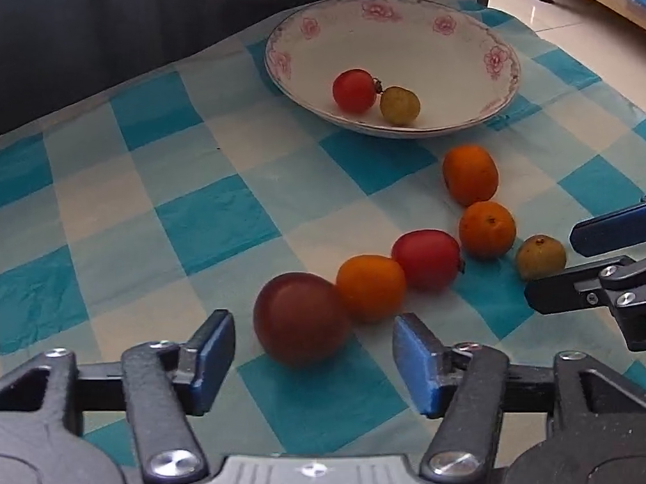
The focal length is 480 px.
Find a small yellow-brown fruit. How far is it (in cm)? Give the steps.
Pixel: (400, 105)
Edge pixels: (380, 100), (419, 113)
Size in pixels = √((419 - 380)² + (113 - 100)²) = 41 px
True size ≈ 2.7 cm
Distance from the camera = focal length · true size / size in pixels = 480 · 2.7 / 41 = 31.6 cm
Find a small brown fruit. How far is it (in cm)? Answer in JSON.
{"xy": [541, 257], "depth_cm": 21.7}
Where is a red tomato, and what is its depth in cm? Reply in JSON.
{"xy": [354, 91], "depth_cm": 29.8}
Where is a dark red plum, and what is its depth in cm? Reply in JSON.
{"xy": [301, 319], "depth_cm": 18.8}
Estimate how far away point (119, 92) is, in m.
0.328
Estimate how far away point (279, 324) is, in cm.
18.7
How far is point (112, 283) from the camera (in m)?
0.235
